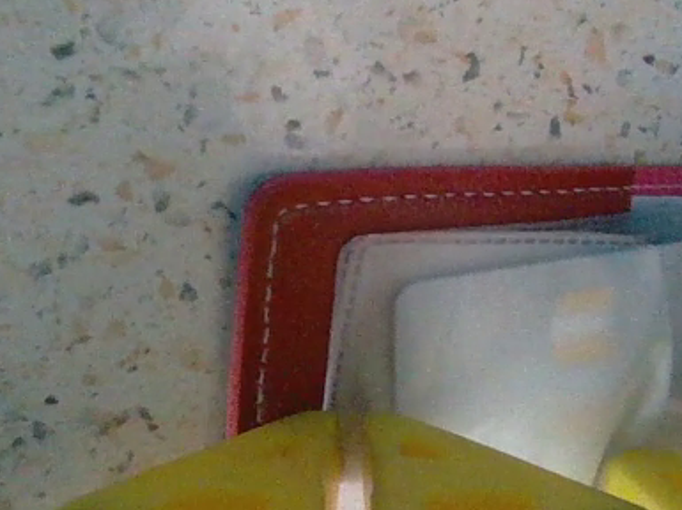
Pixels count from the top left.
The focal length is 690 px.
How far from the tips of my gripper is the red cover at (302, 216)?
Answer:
roughly 0.034 m
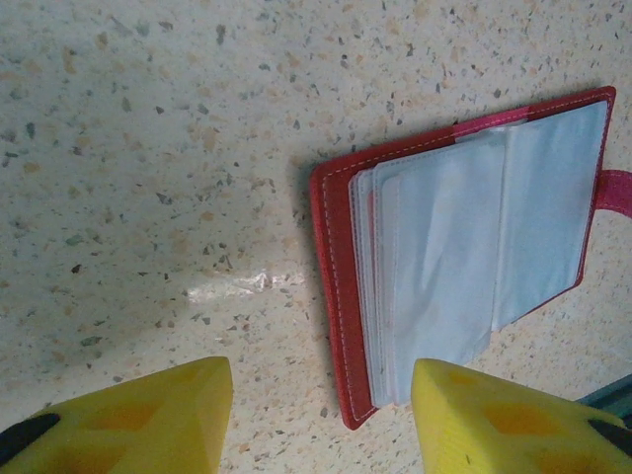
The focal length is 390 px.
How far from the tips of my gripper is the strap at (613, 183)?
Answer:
roughly 0.174 m
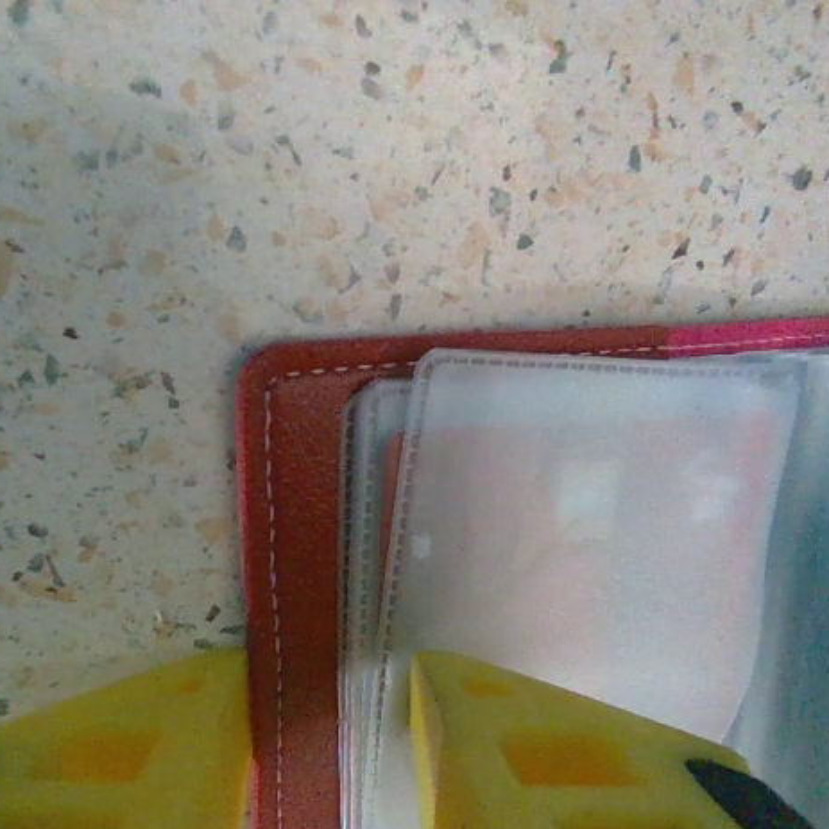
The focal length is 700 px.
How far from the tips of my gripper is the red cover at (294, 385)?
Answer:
roughly 0.041 m
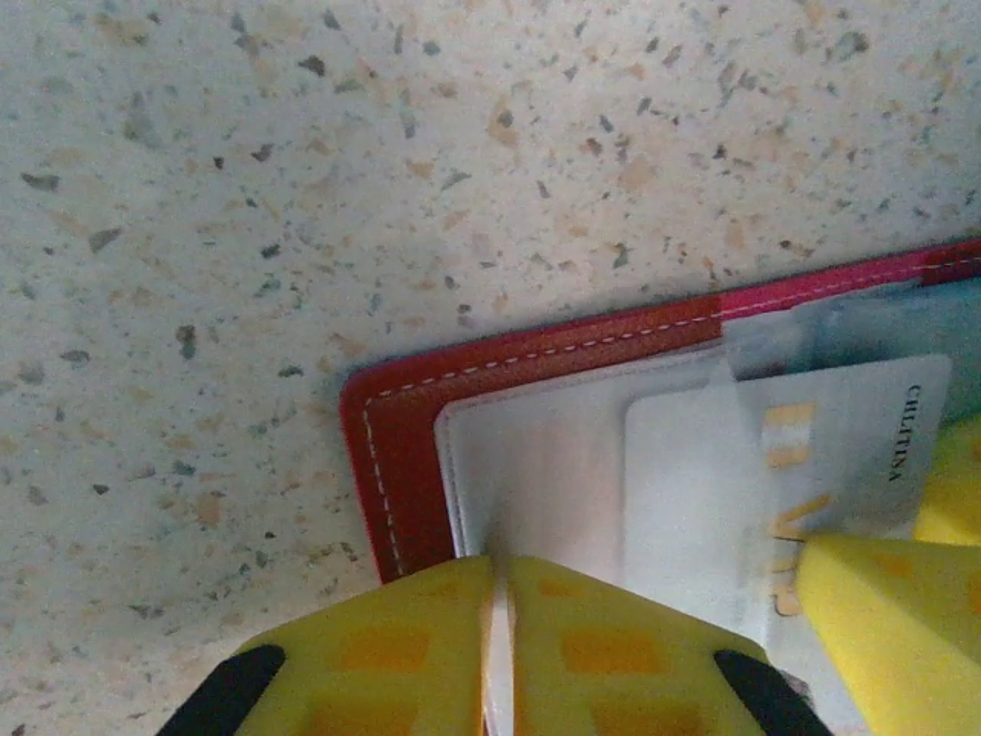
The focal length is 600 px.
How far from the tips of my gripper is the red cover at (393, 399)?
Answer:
roughly 0.035 m
